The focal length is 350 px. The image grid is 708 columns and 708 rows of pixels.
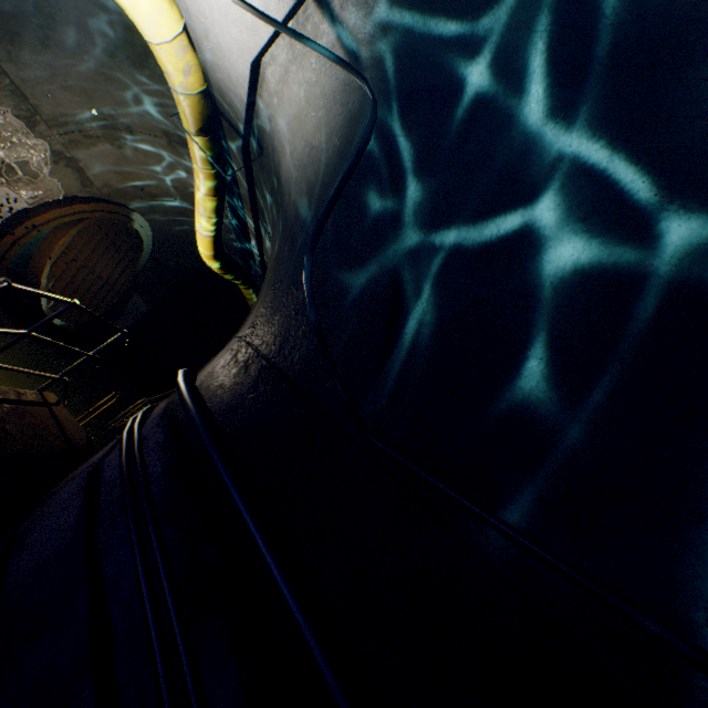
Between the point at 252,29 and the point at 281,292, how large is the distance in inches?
78.4

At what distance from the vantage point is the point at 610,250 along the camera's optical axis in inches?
48.8

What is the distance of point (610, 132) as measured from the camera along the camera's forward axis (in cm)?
123

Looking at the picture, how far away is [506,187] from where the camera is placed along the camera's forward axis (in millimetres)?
1559

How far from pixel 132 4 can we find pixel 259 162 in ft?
5.29

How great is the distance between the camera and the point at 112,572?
190 centimetres

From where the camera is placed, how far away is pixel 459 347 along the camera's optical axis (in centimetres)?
163

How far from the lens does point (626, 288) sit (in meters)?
1.19

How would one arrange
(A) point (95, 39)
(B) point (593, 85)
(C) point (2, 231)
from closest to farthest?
(B) point (593, 85), (A) point (95, 39), (C) point (2, 231)

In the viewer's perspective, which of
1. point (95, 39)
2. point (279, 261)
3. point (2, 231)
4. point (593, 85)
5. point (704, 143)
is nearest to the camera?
point (704, 143)

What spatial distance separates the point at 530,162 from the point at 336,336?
1.33 m

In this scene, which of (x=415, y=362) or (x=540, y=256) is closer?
(x=540, y=256)

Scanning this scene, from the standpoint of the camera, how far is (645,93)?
114 cm

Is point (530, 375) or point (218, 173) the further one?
point (218, 173)

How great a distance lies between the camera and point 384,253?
6.99ft

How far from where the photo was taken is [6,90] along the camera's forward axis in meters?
4.46

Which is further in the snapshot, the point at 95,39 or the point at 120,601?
the point at 95,39

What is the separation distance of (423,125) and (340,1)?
98cm

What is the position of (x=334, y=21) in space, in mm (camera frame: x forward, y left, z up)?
(2182, 119, 2049)

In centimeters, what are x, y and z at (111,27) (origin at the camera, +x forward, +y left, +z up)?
(407, 279, 376)

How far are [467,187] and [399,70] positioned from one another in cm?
83

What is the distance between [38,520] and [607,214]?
3.77 meters

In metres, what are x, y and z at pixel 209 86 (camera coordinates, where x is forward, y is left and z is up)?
(3.87, 1.58, 2.92)
